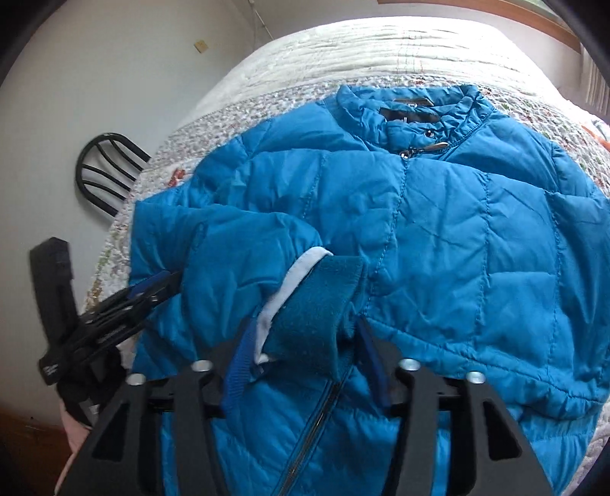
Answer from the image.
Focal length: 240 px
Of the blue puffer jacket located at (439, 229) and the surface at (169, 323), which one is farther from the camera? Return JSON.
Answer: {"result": "surface at (169, 323)"}
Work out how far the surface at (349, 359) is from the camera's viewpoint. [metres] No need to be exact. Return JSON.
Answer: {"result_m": 0.12}
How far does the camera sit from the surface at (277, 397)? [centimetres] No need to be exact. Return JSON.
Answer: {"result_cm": 13}
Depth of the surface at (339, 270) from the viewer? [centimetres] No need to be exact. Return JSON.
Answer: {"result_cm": 13}
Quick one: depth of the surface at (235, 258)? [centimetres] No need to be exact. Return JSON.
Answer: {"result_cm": 15}
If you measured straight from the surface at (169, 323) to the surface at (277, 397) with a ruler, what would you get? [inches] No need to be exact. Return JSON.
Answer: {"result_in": 4}
